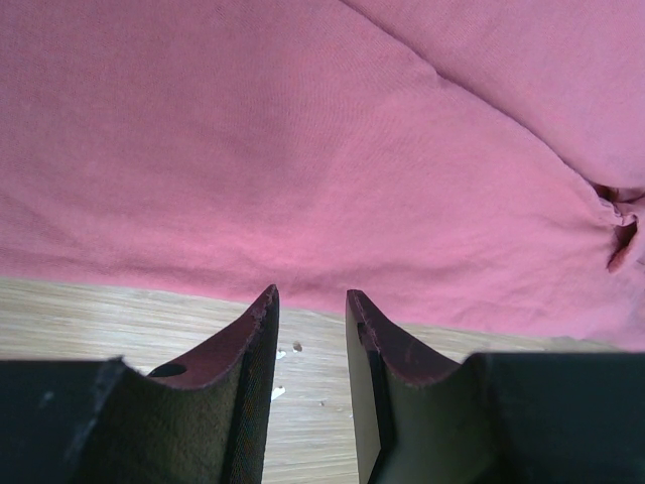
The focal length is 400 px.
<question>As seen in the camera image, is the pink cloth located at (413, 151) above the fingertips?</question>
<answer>Yes.</answer>
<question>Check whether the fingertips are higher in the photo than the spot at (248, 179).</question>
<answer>No.</answer>
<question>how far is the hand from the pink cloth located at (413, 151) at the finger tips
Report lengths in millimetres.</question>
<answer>85 mm.</answer>
